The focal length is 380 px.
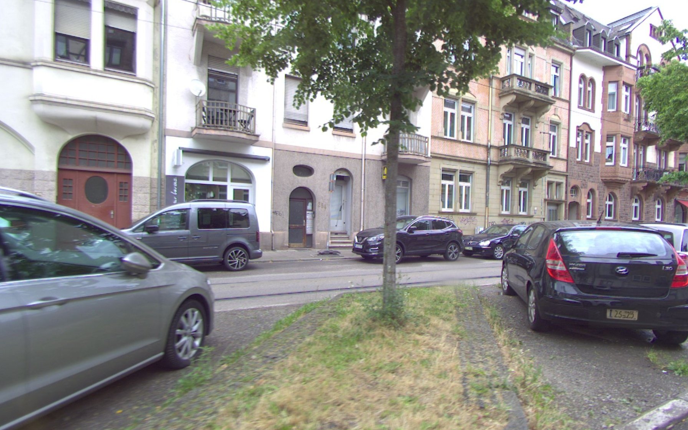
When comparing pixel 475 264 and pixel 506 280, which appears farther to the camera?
pixel 475 264

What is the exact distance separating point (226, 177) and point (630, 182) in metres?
30.2

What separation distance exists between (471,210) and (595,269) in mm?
16588

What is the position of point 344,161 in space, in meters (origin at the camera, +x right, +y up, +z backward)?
(0.00, 2.26, -16.75)

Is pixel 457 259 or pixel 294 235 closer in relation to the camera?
pixel 457 259

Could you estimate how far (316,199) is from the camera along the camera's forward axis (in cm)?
1611

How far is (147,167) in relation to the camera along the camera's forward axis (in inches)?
512

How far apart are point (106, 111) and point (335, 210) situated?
9.38 metres

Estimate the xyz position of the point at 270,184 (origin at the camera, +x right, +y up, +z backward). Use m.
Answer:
(-2.89, 1.15, -15.08)

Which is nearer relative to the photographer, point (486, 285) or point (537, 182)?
point (486, 285)

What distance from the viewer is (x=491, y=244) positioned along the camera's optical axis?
48.9 feet

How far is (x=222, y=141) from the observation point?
14021mm

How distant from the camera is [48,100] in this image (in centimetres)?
1111

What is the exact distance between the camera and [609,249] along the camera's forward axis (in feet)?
14.4

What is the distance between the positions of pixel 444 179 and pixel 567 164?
11.0 meters

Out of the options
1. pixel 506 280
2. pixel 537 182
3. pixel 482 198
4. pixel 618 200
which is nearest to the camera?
pixel 506 280

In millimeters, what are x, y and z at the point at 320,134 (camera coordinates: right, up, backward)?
(-987, 3274, -16190)

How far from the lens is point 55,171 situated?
39.1ft

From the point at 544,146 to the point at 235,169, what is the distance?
19.3 meters

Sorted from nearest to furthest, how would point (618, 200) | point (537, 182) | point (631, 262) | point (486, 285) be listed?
1. point (631, 262)
2. point (486, 285)
3. point (537, 182)
4. point (618, 200)

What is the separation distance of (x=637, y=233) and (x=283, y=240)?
12198mm

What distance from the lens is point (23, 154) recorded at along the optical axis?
11.5m

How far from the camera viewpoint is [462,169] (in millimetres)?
20538
